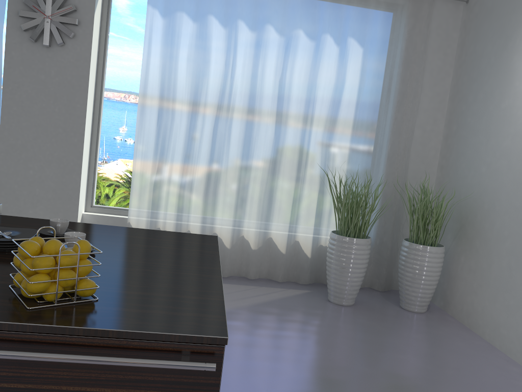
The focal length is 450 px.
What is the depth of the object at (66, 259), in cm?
124.9
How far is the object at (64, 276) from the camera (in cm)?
124.8
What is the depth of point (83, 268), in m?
1.274
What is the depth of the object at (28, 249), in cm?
125.9
